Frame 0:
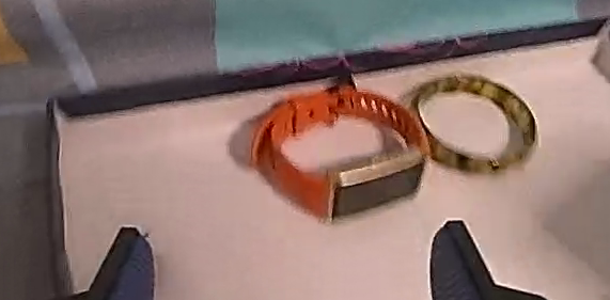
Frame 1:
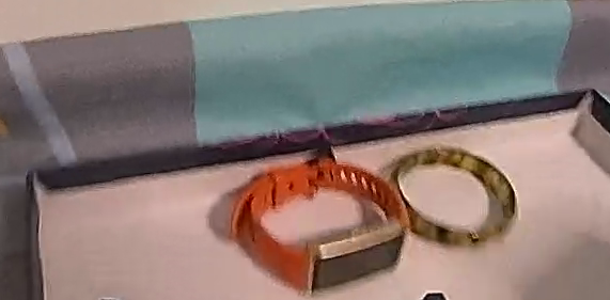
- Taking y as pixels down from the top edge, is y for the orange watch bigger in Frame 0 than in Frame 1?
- no
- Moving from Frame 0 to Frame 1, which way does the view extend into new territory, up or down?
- up
